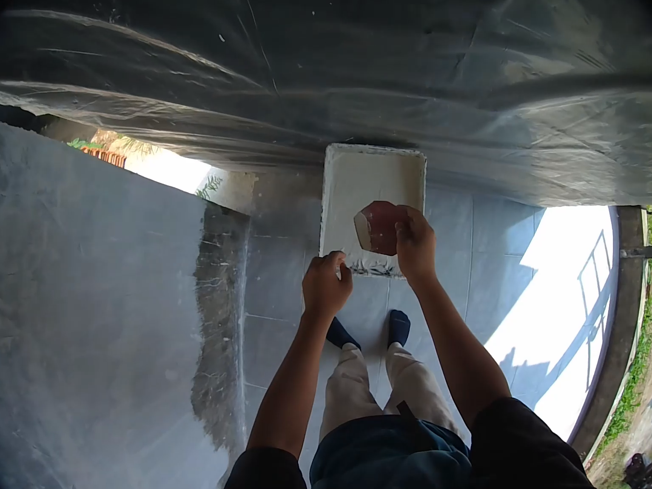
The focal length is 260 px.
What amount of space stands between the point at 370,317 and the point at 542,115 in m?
1.031

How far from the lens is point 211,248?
36.79 inches

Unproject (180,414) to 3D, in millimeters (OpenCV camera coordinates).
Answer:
(-515, 593, 669)

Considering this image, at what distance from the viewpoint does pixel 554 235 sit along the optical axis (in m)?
1.311

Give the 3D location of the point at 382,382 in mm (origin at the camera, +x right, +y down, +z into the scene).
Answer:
(273, 662, 1115)

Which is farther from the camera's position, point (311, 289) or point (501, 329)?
point (501, 329)

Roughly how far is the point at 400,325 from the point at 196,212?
0.958 m

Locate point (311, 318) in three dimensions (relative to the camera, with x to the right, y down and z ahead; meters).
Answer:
(-0.024, 0.118, 0.408)

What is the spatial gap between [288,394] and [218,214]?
79.8 centimetres

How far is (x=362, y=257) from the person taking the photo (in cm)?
70.6

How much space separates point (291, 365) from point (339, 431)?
28.6 centimetres

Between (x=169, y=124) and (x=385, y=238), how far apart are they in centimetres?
60.3

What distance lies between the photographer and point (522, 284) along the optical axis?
3.362 feet

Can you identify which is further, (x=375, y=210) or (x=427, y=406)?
(x=427, y=406)

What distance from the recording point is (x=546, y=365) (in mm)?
971

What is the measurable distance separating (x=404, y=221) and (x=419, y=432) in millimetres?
399

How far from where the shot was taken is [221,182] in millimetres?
1288

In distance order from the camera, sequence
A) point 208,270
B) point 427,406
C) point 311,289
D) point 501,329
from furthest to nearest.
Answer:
point 501,329, point 208,270, point 427,406, point 311,289

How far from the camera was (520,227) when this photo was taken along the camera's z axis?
1.039 m

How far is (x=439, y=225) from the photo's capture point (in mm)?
1143

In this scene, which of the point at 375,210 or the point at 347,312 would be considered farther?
the point at 347,312

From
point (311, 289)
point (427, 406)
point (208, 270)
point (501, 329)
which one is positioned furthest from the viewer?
point (501, 329)

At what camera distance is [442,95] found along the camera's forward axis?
1.116 ft
